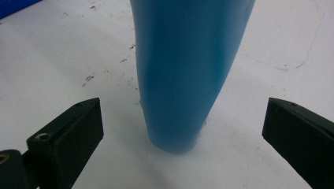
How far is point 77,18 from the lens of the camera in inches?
9.92

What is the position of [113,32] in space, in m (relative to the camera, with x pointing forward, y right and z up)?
(0.233, -0.072, 0.084)

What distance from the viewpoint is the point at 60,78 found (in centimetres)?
19.1

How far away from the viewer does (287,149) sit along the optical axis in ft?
0.258

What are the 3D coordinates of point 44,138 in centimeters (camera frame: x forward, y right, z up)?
(5.8, -4.2, -1.5)

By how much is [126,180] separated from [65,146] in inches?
3.51

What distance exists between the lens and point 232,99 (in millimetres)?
174

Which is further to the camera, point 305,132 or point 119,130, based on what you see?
point 119,130

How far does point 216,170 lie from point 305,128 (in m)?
0.086

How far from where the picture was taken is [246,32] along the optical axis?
23.0 centimetres

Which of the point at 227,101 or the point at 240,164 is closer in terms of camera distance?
the point at 240,164

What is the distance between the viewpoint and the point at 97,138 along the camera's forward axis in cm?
8.7

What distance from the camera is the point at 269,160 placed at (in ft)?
0.466

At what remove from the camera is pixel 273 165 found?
0.459 ft

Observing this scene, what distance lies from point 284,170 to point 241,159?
3.4 cm

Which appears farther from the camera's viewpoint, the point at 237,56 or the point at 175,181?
the point at 237,56

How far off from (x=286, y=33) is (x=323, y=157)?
0.222 m

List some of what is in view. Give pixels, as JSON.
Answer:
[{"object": "blue bottle", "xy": [185, 71]}]
